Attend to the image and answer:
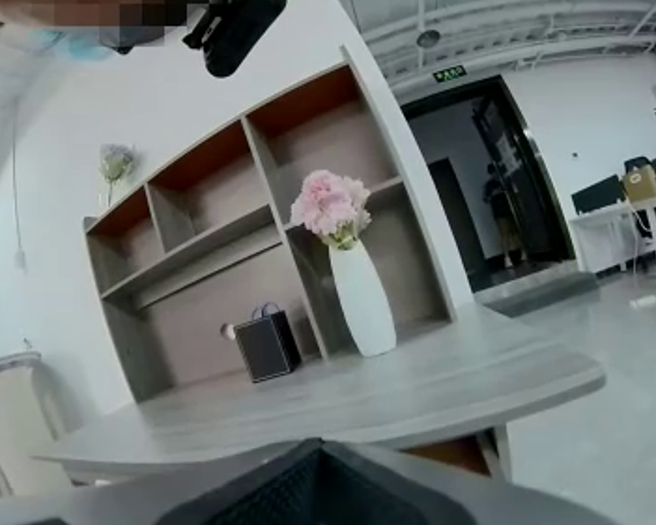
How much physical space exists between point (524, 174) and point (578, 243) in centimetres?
99.6

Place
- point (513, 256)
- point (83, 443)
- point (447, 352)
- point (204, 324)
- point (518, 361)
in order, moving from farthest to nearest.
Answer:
point (513, 256) > point (204, 324) > point (83, 443) > point (447, 352) > point (518, 361)

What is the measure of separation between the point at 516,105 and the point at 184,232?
3618 mm

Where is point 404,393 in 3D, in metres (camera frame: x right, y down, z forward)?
(0.080, 0.133, 0.265)

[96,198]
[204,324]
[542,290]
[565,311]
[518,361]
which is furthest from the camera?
[542,290]

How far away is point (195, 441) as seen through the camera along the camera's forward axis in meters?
0.297

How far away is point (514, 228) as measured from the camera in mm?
3257

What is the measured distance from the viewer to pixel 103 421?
1.799 ft

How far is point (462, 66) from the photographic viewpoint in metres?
2.331

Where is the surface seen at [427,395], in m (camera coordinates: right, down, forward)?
(0.097, 0.126, 0.244)

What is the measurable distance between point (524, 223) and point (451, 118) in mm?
1620

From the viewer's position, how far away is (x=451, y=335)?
0.404 m

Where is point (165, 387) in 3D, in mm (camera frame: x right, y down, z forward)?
(-520, 383, 766)

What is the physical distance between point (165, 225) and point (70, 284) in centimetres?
76.7

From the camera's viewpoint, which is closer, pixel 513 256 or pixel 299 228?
pixel 299 228

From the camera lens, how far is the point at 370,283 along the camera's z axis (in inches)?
17.54

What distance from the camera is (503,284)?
2.825m

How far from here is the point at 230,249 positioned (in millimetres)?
715

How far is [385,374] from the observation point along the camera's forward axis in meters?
0.340

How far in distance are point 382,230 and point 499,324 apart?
1.136ft

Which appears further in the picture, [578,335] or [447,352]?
[578,335]

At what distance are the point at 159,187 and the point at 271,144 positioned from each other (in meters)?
0.315

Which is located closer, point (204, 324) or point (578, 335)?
point (204, 324)
